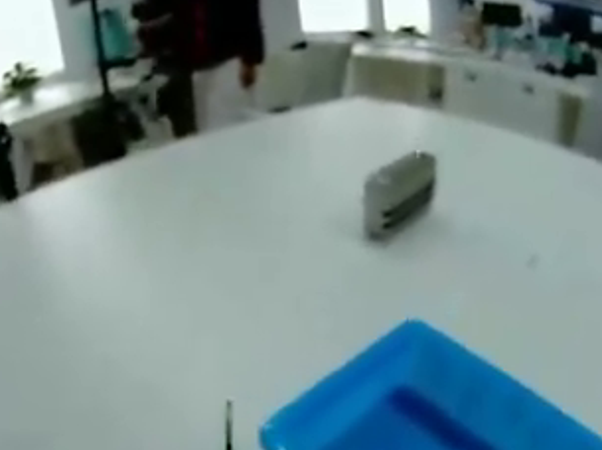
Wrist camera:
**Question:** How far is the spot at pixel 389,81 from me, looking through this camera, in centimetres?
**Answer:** 350.5 centimetres

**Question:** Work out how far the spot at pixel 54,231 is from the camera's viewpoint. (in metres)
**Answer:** 0.482 metres

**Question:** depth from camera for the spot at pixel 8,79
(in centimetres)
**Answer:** 231.8 centimetres

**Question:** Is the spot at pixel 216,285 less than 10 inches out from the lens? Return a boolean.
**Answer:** false

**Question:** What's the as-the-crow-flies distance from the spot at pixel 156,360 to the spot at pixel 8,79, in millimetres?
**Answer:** 3041 millimetres

